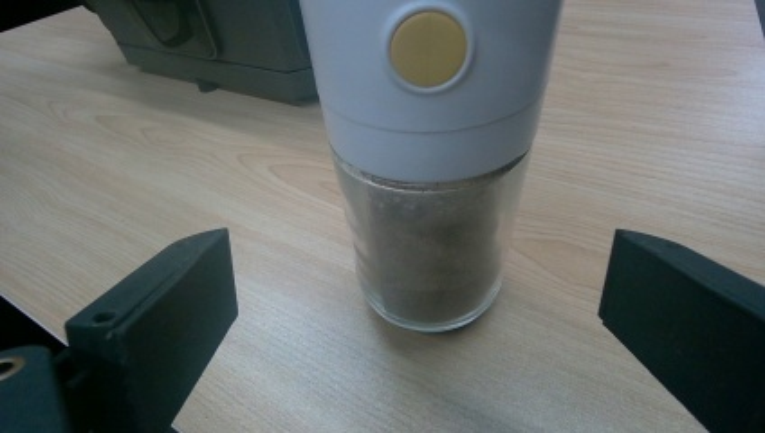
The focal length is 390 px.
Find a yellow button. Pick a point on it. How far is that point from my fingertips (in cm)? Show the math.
Where the fingertips would meet: pixel (412, 239), depth ≈ 11.2 cm
Yellow button: pixel (428, 42), depth ≈ 6.4 cm
Forward = object depth - fingertip depth = 6.4 - 11.2 = -4.8 cm
Right of the fingertips ≈ -0.1 cm
Down from the fingertips ≈ -3.5 cm
Straight-line distance = √(forward² + right² + down²) = √((-4.8)² + (-0.1)² + (-3.5)²) = 5.9 cm
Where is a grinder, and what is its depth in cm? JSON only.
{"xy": [432, 67], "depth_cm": 6.7}
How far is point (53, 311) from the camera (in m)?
0.166
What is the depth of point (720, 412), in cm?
6.4
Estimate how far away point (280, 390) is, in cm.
13.2
